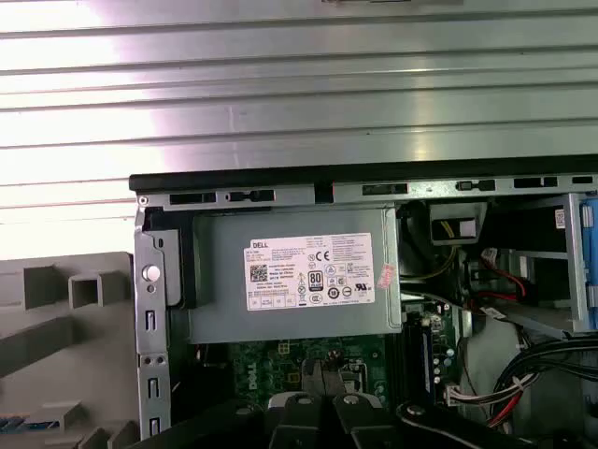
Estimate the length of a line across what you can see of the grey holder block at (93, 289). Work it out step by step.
Real size ≈ 4.9 cm
Edge pixels: (68, 291), (124, 287)
Apparent size = √((124 − 68)² + (291 − 287)²) = 56 px
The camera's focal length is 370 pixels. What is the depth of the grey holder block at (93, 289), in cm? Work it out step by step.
Distance from the camera = focal length × real size ÷ apparent size = 370 × 4.9 ÷ 56 = 32.4 cm
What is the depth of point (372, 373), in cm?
36.3
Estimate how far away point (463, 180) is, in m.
0.218
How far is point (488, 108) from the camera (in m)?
0.391
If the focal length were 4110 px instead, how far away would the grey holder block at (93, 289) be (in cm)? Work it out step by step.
Distance from the camera = focal length × real size ÷ apparent size = 4110 × 4.9 ÷ 56 = 359.6 cm
